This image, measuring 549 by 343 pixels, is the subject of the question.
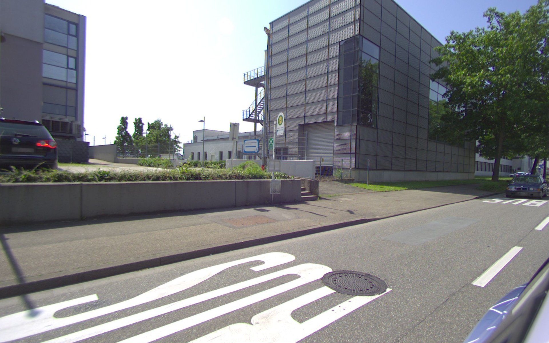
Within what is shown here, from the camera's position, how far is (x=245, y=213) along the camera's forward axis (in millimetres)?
8147

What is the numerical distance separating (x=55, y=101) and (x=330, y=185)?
26.5m

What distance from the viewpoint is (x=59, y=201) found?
6.19 m

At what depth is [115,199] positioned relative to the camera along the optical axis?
22.6ft

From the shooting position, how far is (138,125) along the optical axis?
245 ft

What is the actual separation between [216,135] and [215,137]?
5.94 m

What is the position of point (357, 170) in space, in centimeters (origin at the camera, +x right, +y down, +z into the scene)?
(666, 15, 2181)

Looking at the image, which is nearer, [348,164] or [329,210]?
[329,210]

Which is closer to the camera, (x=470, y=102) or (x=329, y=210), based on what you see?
(x=329, y=210)

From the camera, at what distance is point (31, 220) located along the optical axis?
19.3 ft

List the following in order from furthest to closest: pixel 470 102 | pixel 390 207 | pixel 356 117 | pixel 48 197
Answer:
pixel 470 102
pixel 356 117
pixel 390 207
pixel 48 197

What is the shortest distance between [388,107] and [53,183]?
24.4 m

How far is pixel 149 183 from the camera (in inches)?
293

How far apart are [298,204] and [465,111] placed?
25.4 m

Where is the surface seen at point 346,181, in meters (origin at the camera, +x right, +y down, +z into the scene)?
(5.59, 0.94, 20.85)

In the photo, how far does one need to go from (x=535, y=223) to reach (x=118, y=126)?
81.6 m

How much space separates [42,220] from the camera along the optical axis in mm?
5986

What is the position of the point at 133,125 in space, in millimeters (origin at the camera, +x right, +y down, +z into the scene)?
(-36127, -10882, 74864)

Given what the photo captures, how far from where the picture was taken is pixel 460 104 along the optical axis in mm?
24005

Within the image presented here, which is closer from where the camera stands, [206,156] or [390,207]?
[390,207]

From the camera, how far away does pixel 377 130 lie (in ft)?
77.3

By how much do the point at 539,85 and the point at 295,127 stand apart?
67.7 ft

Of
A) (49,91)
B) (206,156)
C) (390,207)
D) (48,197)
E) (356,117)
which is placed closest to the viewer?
(48,197)
